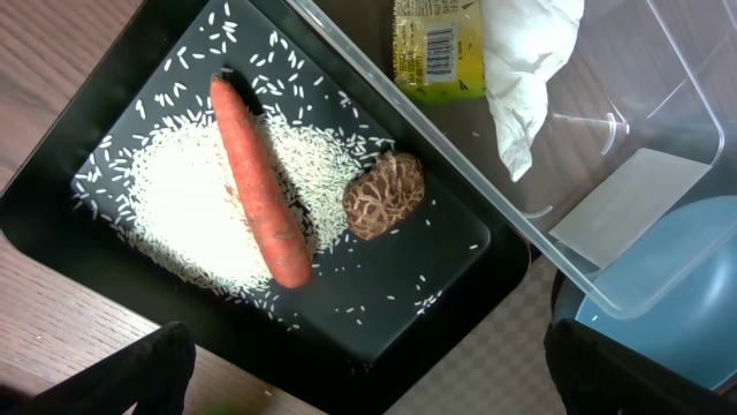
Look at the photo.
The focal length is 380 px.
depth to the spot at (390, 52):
23 centimeters.
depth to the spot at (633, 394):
7 centimeters.
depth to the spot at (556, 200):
29 centimeters.
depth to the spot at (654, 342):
35 centimeters.
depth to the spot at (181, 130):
23 centimeters.
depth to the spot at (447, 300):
30 centimeters.
